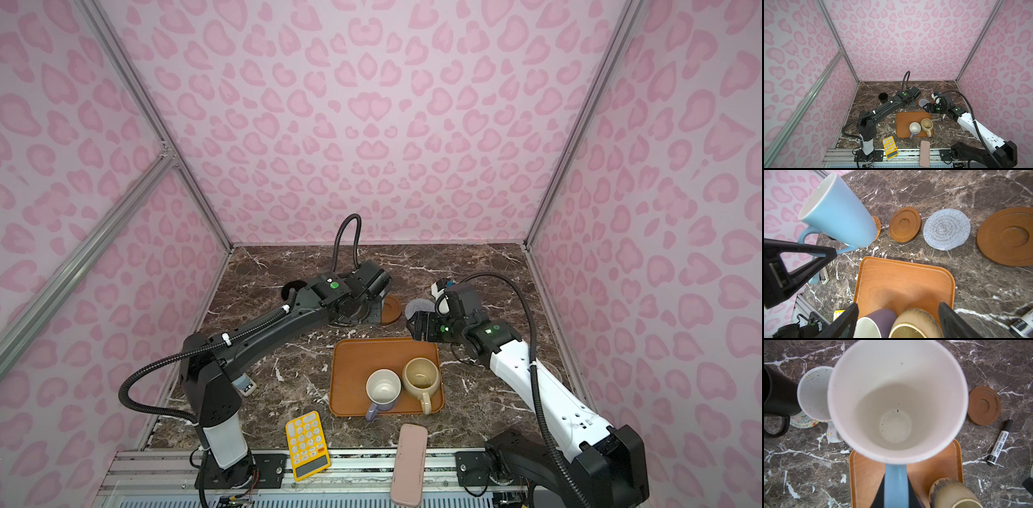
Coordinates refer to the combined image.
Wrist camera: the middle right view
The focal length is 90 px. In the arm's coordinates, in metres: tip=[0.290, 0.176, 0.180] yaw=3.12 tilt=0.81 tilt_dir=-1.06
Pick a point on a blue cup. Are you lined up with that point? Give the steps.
Blue cup: at (837, 213)
Spot straight below the gripper: (928, 288)
Gap right in the picture ≈ -0.078 m
Gap up in the picture ≈ 0.105 m
Picture right, in the arm's axes = (cos(yaw), sin(yaw)) = (cos(3.12), sin(3.12)) = (-1.000, 0.022)
Picture up, in the arm's axes = (-sin(yaw), cos(yaw)) = (-0.022, -1.000)
Move = gap right · picture right + gap up · picture up = -0.078 · (-1.000, 0.022) + 0.105 · (-0.022, -1.000) = (0.076, -0.107) m
Goal = tip + move = (0.290, 0.176) + (0.076, -0.107) = (0.366, 0.069) m
Length of the move = √(0.076² + (-0.107)²) = 0.131 m
Lined up (within 0.02 m)? 0.131 ≥ 0.02, so no
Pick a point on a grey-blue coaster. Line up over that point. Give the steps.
Grey-blue coaster: at (946, 229)
Spot straight below the gripper: (928, 288)
Gap right in the picture ≈ 0.054 m
Gap up in the picture ≈ 0.138 m
Picture right, in the arm's axes = (cos(yaw), sin(yaw)) = (cos(3.12), sin(3.12)) = (-1.000, 0.022)
Picture up, in the arm's axes = (-sin(yaw), cos(yaw)) = (-0.022, -1.000)
Move = gap right · picture right + gap up · picture up = 0.054 · (-1.000, 0.022) + 0.138 · (-0.022, -1.000) = (-0.057, -0.137) m
Goal = tip + move = (0.290, 0.176) + (-0.057, -0.137) = (0.233, 0.039) m
Length of the move = √((-0.057)² + (-0.137)²) = 0.148 m
Already lined up (within 0.02 m)? 0.148 ≥ 0.02, so no
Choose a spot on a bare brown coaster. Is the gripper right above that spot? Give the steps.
Bare brown coaster: at (904, 224)
Spot straight below the gripper: (928, 288)
Gap right in the picture ≈ -0.062 m
Gap up in the picture ≈ 0.179 m
Picture right, in the arm's axes = (cos(yaw), sin(yaw)) = (cos(3.12), sin(3.12)) = (-1.000, 0.022)
Picture up, in the arm's axes = (-sin(yaw), cos(yaw)) = (-0.022, -1.000)
Move = gap right · picture right + gap up · picture up = -0.062 · (-1.000, 0.022) + 0.179 · (-0.022, -1.000) = (0.058, -0.180) m
Goal = tip + move = (0.290, 0.176) + (0.058, -0.180) = (0.348, -0.004) m
Length of the move = √(0.058² + (-0.180)²) = 0.189 m
Lined up (within 0.02 m)? 0.189 ≥ 0.02, so no
